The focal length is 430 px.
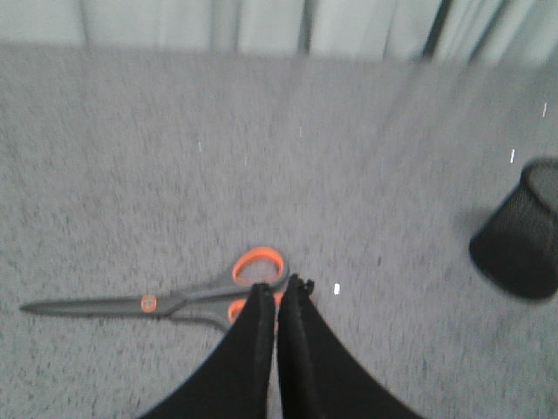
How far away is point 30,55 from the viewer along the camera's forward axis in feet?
1.62

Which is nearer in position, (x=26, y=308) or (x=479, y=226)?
(x=26, y=308)

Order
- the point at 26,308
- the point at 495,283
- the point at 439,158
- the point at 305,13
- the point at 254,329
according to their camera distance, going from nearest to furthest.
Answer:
the point at 254,329 → the point at 26,308 → the point at 495,283 → the point at 439,158 → the point at 305,13

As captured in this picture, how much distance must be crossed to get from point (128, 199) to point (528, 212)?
327mm

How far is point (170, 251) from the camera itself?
1.127ft

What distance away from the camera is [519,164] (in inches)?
21.15

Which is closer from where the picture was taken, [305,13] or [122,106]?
[122,106]

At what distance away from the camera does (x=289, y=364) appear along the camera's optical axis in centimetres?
9.2

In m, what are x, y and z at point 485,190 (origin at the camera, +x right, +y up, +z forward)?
(0.230, 0.002, 0.485)

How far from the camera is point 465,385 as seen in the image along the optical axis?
31.3cm

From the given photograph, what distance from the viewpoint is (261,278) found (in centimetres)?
34.3

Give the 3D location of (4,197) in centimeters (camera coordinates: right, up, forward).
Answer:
(-22.1, -0.5, 34.9)

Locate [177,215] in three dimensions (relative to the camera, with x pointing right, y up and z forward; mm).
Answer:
(-88, -20, 371)

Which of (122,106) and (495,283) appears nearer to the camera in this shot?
(495,283)

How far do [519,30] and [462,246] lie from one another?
1.857ft

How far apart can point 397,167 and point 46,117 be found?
0.37m

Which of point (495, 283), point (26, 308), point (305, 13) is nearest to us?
point (26, 308)

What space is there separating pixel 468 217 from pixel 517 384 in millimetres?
172

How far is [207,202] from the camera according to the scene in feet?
1.27

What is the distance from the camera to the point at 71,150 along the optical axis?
400 millimetres

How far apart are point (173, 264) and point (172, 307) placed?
0.04 metres

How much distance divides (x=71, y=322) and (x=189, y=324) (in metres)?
0.08

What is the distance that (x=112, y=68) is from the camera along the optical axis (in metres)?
0.51
